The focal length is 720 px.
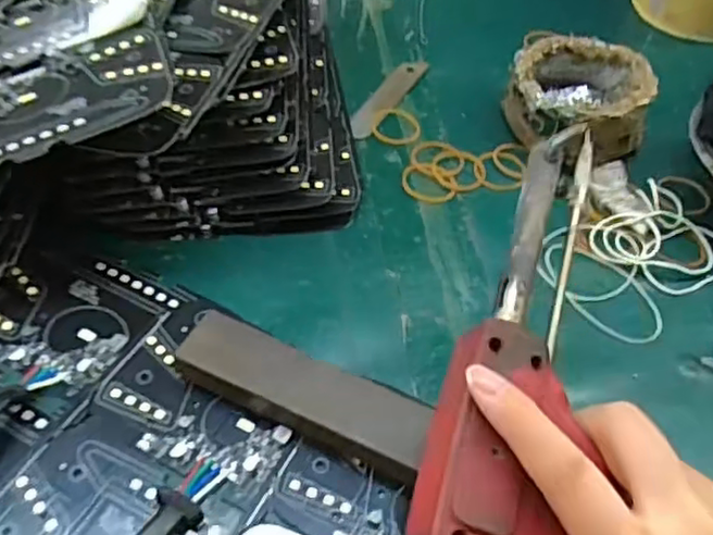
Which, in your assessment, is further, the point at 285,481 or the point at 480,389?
the point at 285,481

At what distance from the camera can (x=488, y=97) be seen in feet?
1.588

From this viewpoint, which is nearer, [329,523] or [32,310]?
[329,523]

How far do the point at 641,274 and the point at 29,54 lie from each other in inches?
13.23

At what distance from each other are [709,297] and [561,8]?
12.36 inches

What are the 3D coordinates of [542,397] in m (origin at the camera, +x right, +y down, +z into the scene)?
(0.063, 0.044, 0.241)

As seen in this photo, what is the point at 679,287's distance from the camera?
37.9 cm

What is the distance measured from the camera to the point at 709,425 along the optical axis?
0.327m

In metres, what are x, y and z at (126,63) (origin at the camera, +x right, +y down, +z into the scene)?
(-0.107, -0.095, 0.335)

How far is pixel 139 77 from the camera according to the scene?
0.325 m

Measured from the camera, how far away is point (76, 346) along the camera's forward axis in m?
0.331

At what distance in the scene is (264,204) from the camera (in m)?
0.384

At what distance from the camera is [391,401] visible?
0.297 metres

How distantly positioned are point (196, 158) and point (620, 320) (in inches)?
9.19

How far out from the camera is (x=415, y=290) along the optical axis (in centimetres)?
36.8

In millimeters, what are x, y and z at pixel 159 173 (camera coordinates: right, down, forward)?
(-104, -49, 377)

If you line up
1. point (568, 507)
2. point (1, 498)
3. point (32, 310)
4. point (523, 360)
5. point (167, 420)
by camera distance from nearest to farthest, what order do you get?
1. point (568, 507)
2. point (523, 360)
3. point (1, 498)
4. point (167, 420)
5. point (32, 310)

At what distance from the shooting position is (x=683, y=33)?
54.3 centimetres

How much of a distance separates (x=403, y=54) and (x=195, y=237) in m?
0.216

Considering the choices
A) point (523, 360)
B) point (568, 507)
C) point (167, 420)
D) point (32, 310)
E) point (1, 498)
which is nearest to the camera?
point (568, 507)

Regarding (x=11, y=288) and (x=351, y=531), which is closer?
(x=351, y=531)

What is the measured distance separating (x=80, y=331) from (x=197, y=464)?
0.300 feet

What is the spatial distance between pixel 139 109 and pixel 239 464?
158 millimetres
